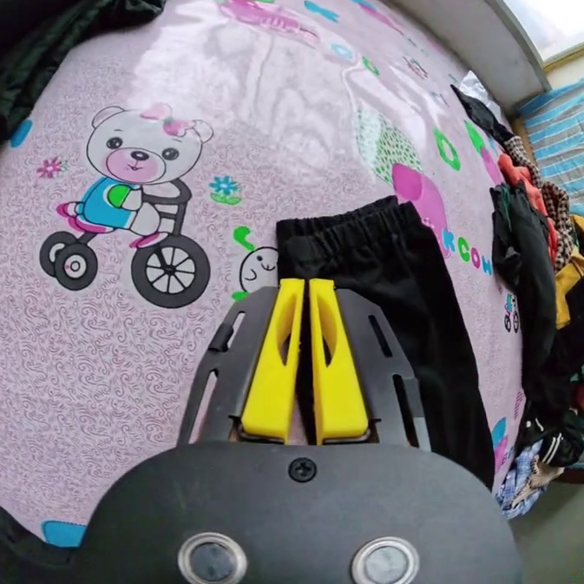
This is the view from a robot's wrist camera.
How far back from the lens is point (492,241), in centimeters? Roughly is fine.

48 cm

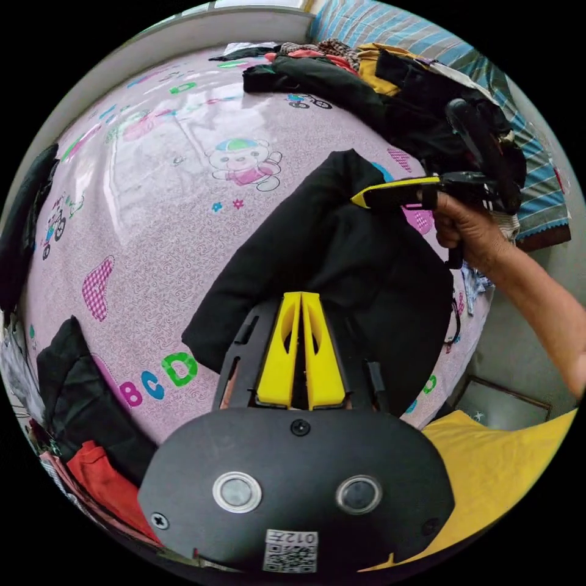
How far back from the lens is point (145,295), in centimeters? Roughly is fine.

19 cm

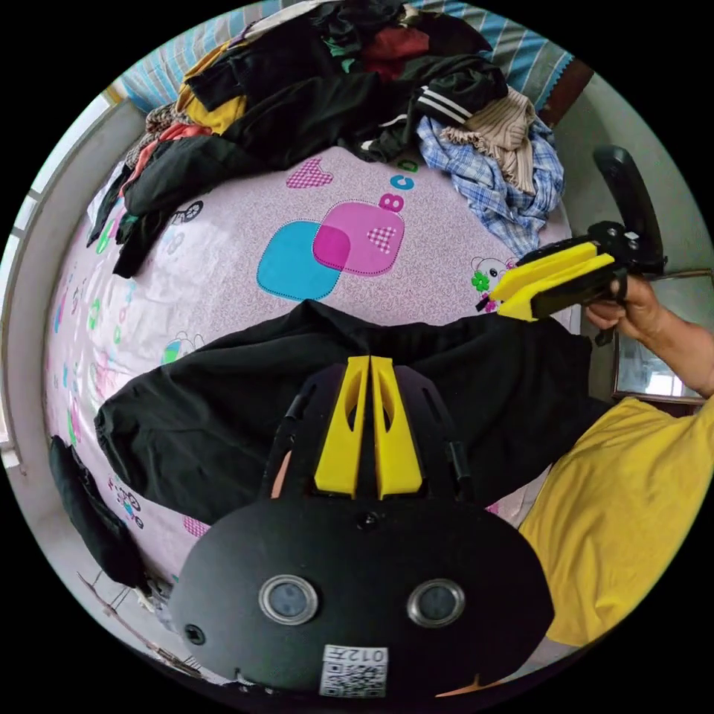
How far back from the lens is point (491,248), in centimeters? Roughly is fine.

32 cm

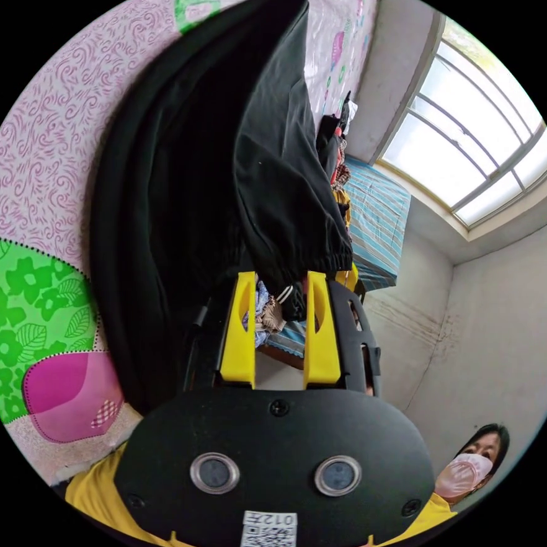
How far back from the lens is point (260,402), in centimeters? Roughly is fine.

5 cm

